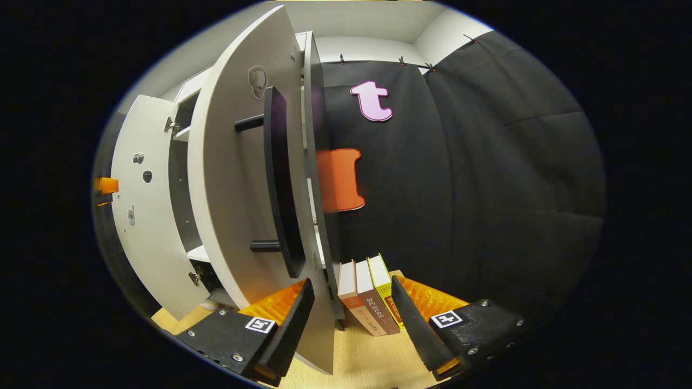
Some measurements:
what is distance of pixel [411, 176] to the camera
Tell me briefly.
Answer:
Its depth is about 836mm.
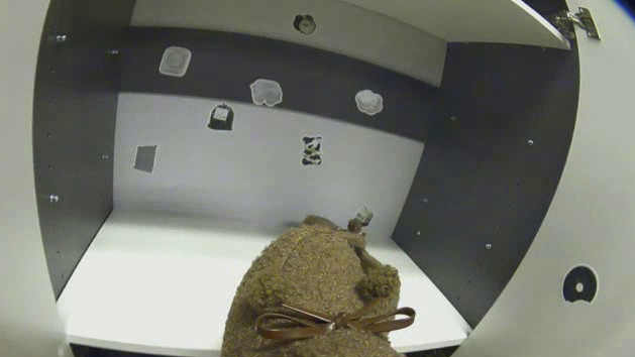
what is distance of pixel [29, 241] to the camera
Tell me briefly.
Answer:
Its depth is about 148mm.
